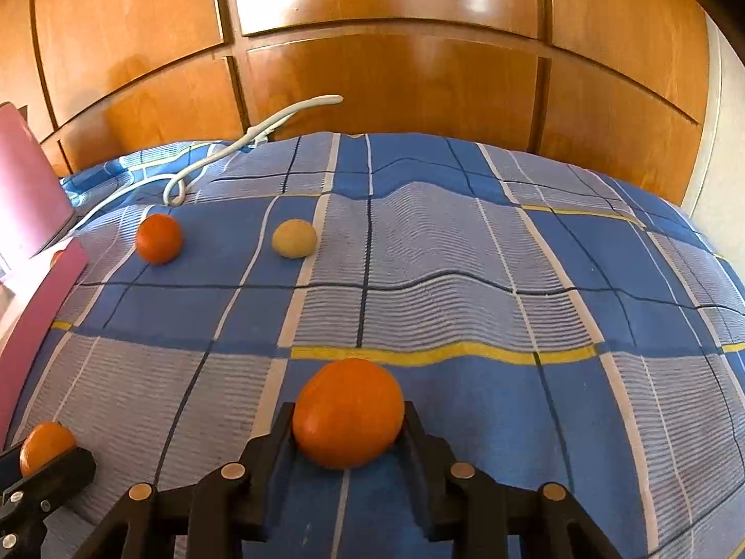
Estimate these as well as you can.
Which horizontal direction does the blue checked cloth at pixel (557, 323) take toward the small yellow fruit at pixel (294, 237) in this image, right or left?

Left.

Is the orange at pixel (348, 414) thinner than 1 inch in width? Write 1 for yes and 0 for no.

0

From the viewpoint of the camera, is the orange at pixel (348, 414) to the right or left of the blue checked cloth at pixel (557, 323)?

Left.

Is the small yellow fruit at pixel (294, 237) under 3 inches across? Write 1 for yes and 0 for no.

1

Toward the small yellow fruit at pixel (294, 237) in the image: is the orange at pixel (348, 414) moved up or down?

Up.

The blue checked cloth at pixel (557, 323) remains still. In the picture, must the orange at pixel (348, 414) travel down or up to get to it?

Up.

